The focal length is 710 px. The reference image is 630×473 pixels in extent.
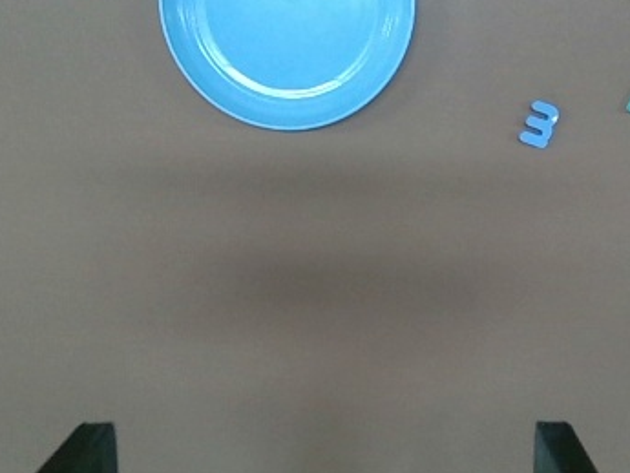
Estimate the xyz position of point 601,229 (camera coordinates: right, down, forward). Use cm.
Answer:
(24.9, -0.6, 59.8)

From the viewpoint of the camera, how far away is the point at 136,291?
2.122 ft

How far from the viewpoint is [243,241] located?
2.051 feet

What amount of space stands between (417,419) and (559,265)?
0.639 feet

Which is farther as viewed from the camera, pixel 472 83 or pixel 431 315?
pixel 431 315

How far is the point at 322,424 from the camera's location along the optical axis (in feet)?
2.222

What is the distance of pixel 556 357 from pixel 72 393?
44.5 centimetres

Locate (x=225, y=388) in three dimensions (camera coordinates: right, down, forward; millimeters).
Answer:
(-80, 137, 672)

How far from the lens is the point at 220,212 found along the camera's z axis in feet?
2.028

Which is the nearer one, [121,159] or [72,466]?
[72,466]

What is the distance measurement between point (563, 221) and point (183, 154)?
330mm

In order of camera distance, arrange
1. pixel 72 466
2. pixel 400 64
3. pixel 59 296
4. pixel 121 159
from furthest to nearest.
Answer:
pixel 59 296
pixel 121 159
pixel 400 64
pixel 72 466

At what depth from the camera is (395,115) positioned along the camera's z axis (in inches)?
22.85

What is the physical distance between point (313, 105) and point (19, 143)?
9.92 inches

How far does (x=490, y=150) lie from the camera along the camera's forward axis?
0.584m

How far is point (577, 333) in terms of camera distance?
2.069ft

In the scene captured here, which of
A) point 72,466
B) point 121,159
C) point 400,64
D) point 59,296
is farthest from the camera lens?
point 59,296

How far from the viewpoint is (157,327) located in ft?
2.156

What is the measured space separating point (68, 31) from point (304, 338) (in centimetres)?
32.9

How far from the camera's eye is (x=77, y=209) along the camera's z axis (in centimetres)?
62.6

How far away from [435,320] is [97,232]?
1.004 ft

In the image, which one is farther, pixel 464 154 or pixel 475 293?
pixel 475 293

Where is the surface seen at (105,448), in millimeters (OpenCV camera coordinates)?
(-43, 43, 154)
